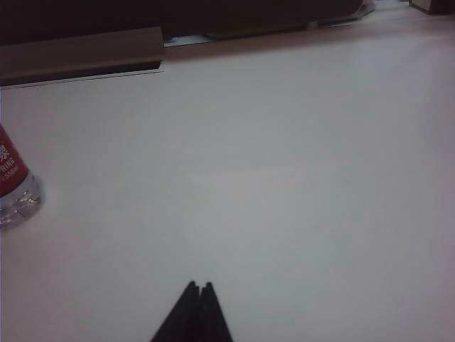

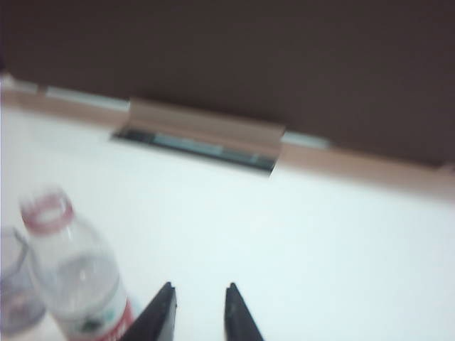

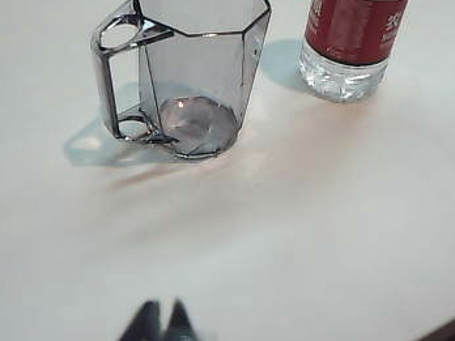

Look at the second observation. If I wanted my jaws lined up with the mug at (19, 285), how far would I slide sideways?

21.7 cm to the left

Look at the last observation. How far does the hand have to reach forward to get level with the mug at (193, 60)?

approximately 23.2 cm

